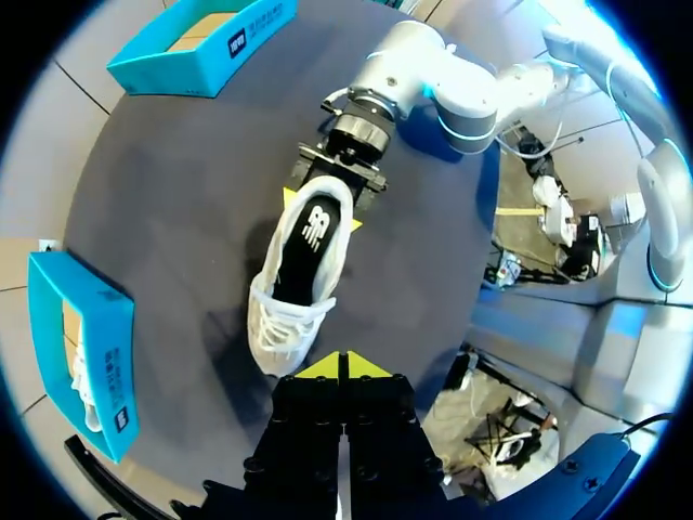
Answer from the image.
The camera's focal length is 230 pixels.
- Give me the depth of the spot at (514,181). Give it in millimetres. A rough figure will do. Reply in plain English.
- Maybe 1458 millimetres.
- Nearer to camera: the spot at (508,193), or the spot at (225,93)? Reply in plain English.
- I'd say the spot at (225,93).
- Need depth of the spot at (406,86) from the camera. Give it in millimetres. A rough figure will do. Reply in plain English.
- It's roughly 227 millimetres from the lens.
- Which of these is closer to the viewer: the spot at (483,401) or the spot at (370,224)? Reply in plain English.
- The spot at (370,224) is closer.
